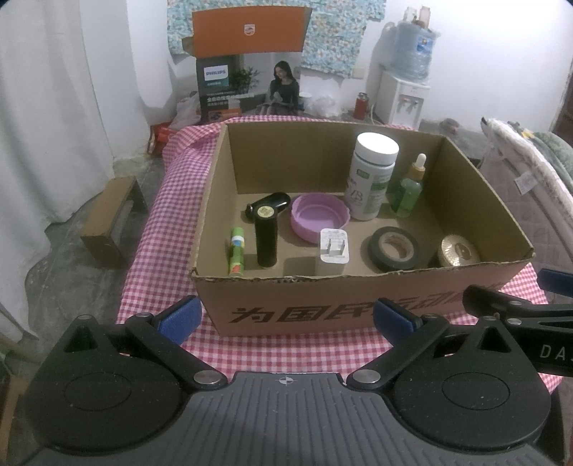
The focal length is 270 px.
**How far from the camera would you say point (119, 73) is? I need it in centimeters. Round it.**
Maybe 90 cm.

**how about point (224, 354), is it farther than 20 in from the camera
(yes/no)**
No.

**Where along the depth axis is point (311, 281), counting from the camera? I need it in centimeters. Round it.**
The depth is 16 cm.

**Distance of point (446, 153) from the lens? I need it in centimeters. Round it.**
Estimated at 32 cm.

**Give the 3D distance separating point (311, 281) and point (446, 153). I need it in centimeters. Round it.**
That's roughly 30 cm.

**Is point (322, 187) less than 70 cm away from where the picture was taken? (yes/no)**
Yes.

